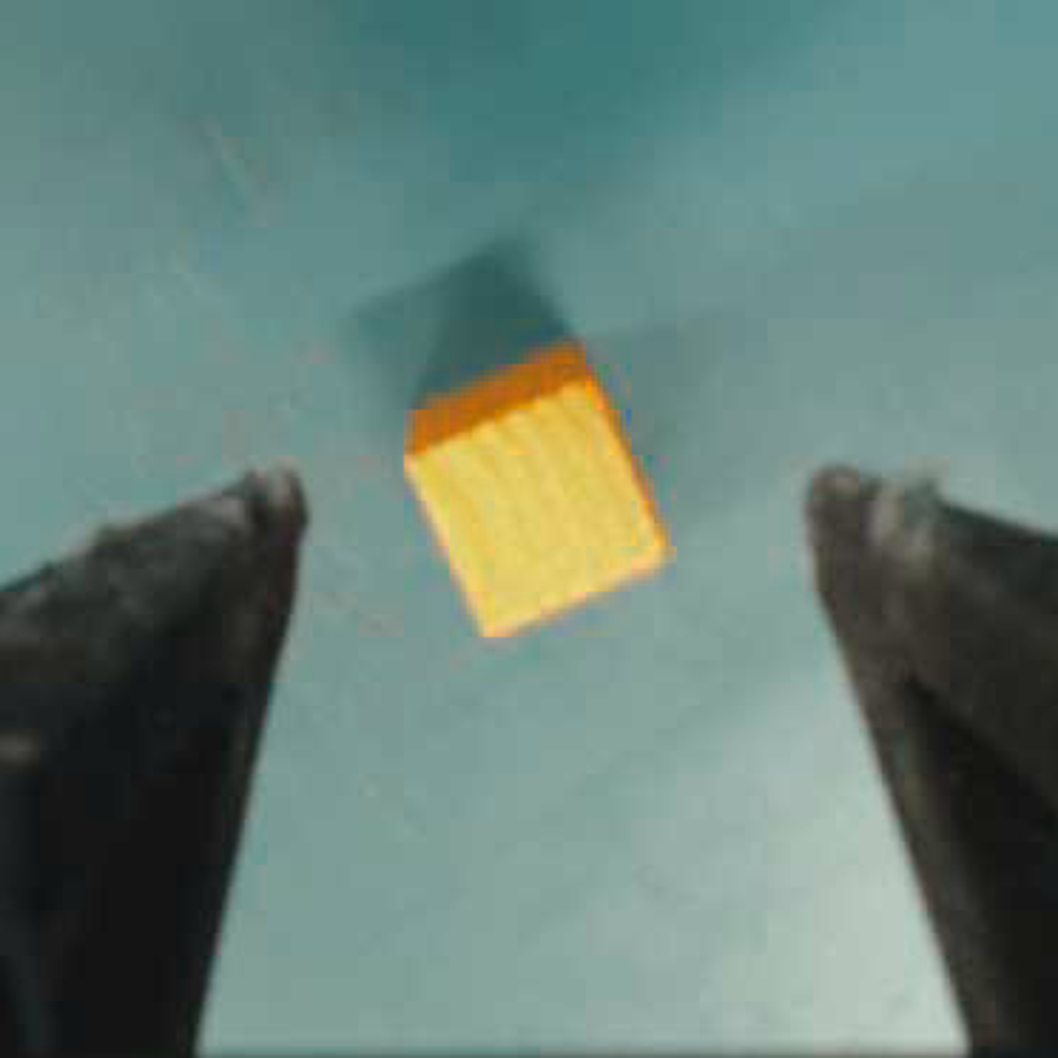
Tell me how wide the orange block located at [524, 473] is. Somewhere near 0.025 metres.
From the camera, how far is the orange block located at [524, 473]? 0.225 metres or so.
